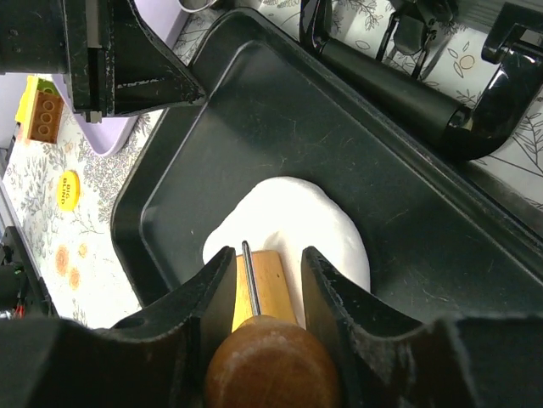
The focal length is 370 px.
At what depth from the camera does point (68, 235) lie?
452mm

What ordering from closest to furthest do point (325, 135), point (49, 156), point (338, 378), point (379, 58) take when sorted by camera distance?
point (338, 378) → point (379, 58) → point (325, 135) → point (49, 156)

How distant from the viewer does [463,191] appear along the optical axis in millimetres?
169

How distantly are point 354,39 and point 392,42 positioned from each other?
0.092 feet

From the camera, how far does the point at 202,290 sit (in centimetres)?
9.6

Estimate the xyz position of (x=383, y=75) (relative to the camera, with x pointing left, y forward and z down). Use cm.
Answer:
(-5.9, 19.5, -6.8)

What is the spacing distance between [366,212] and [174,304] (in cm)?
15.4

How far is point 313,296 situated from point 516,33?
0.130m

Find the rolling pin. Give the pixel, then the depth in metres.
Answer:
(271, 370), 0.072 metres

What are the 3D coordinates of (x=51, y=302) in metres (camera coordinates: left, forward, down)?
(0.284, 0.469, 0.127)

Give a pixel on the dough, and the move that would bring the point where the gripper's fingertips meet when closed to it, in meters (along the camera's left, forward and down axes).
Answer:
(308, 217), offset (-0.023, 0.077, -0.012)

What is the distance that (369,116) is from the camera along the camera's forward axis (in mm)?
202

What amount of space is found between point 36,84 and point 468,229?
51.5 cm

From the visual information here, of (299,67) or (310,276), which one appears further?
(299,67)

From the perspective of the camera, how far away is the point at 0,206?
607mm

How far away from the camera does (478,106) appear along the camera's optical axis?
0.160m

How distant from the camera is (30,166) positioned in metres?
0.541

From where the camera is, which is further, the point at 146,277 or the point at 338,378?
the point at 146,277

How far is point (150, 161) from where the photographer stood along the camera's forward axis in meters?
0.329
